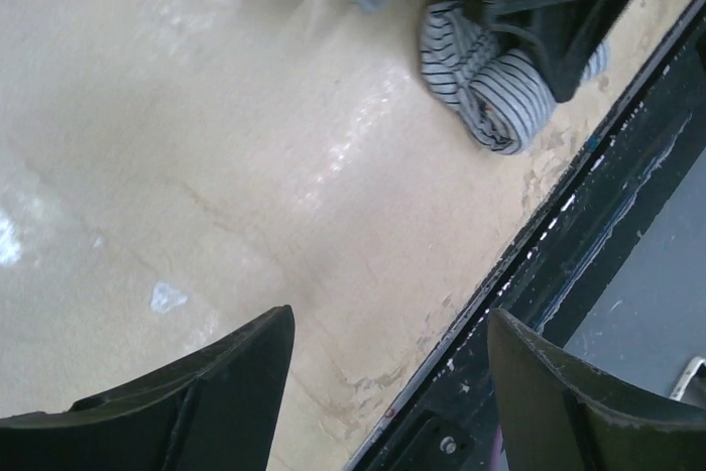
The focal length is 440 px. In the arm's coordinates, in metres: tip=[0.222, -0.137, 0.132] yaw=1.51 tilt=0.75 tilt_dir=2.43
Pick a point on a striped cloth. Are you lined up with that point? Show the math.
Striped cloth: pixel (484, 81)
Going straight down, the gripper lands at: (290, 234)
Gap right in the picture ≈ 0.118 m
Gap up in the picture ≈ 0.088 m
Picture right, in the arm's axes = (cos(yaw), sin(yaw)) = (cos(1.51), sin(1.51)) = (0.061, 0.998)
Picture up, in the arm's axes = (-sin(yaw), cos(yaw)) = (-0.998, 0.061)
Move = gap right * picture right + gap up * picture up = 0.118 * (0.061, 0.998) + 0.088 * (-0.998, 0.061) = (-0.081, 0.123) m
Goal = tip + move = (0.222, -0.137) + (-0.081, 0.123) = (0.141, -0.014) m
Distance to move = sqrt((-0.081)^2 + 0.123^2) = 0.147 m
Lined up (within 0.02 m)? 0.147 >= 0.02, so no
